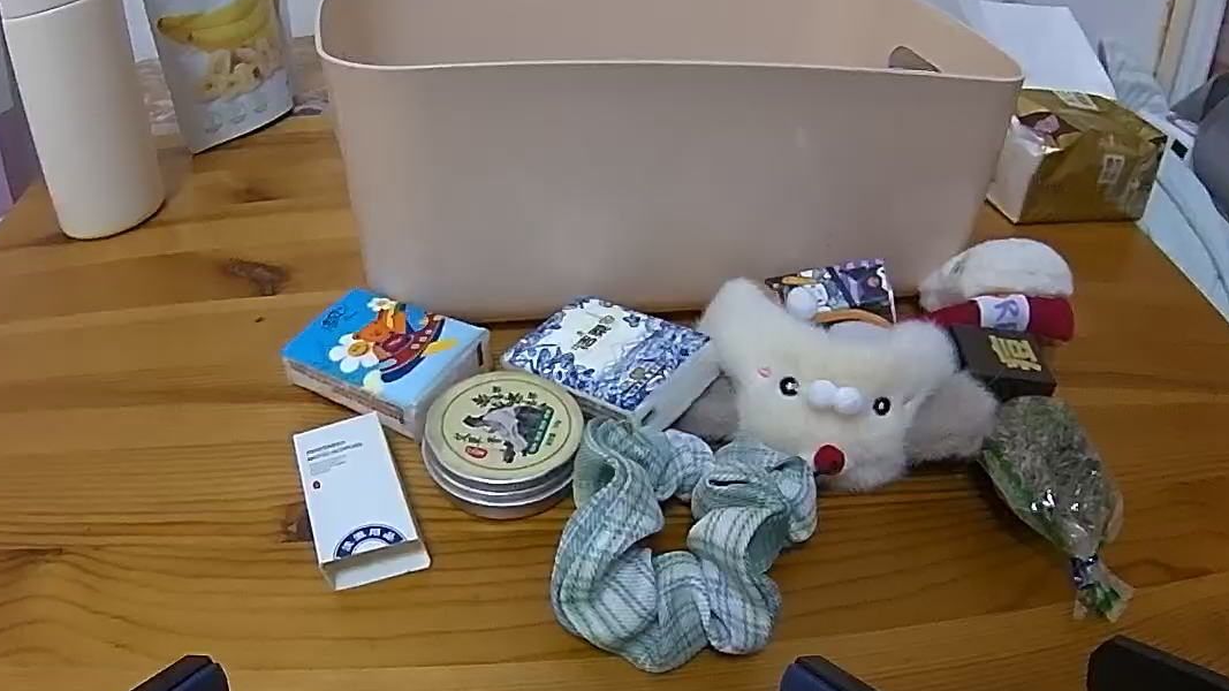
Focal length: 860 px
<question>If the aim is to nudge the white plush toy so it ends up further from the banana snack pouch, should the gripper contact the white plush toy on its right or left side from the camera's perspective?</question>
<answer>left</answer>
<question>Swinging the camera to the right, is the white flask lost from view earlier or later than the middle of the current shot?</question>
<answer>earlier</answer>
<question>Judging sizes from this photo as if everything were the same distance away, would you underestimate or overestimate the size of the white plush toy relative to the banana snack pouch?</question>
<answer>overestimate</answer>
